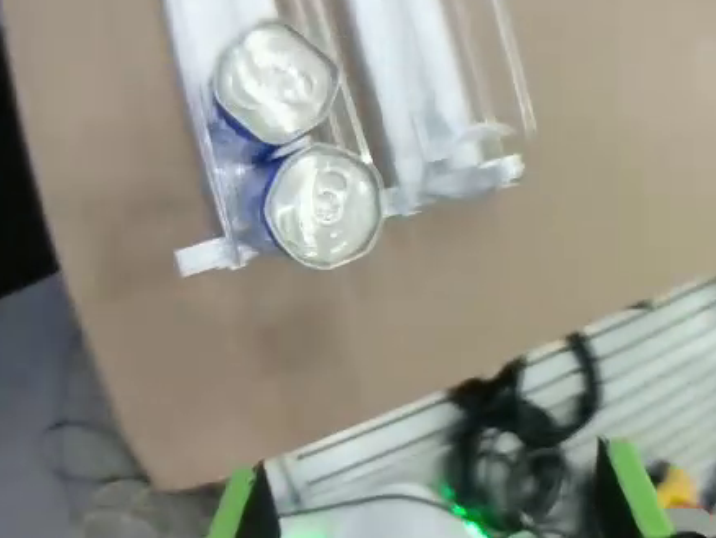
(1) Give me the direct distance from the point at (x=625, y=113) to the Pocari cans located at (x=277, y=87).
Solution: It's about 13.3 inches.
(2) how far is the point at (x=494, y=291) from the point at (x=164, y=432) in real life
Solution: roughly 10.1 inches
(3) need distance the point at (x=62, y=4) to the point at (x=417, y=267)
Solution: The distance is about 11.9 inches.
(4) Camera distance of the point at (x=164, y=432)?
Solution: Roughly 14.6 inches from the viewpoint.
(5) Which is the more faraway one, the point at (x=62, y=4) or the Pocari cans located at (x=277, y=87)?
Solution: The point at (x=62, y=4), it's more distant.
